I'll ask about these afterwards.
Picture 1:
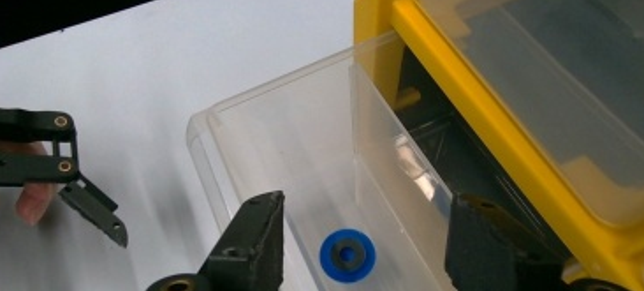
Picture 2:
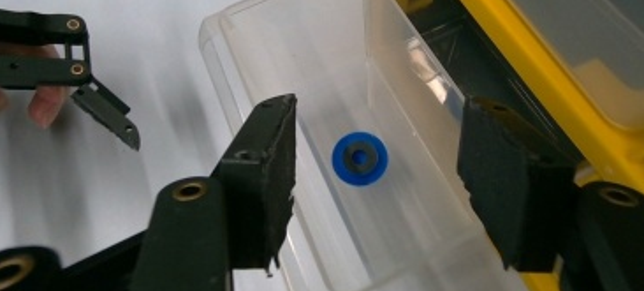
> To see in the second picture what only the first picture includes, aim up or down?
up
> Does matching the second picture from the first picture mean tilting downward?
yes
